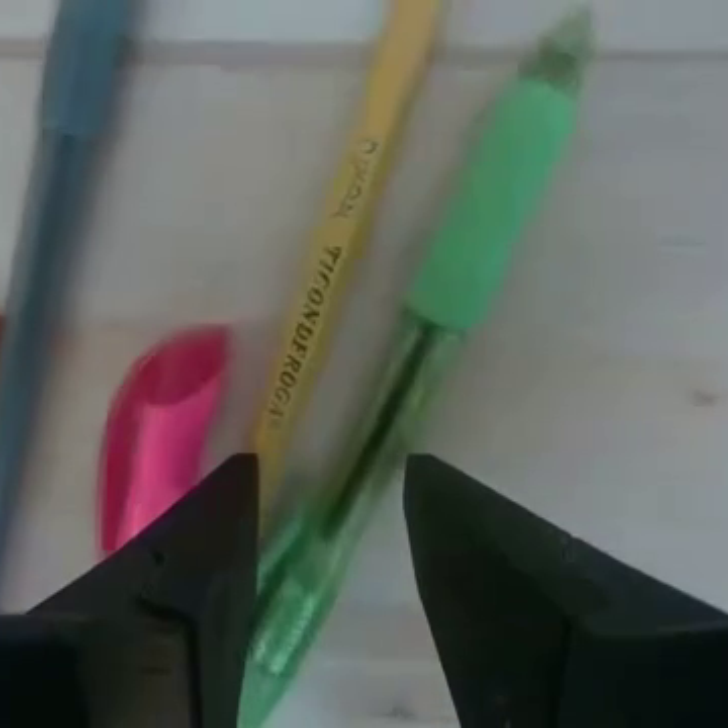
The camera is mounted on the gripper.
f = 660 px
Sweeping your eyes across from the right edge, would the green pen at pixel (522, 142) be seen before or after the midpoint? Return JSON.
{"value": "before"}
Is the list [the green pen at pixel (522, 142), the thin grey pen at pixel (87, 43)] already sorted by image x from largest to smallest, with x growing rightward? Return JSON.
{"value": "yes"}
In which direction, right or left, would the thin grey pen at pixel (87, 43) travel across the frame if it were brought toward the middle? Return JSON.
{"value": "right"}
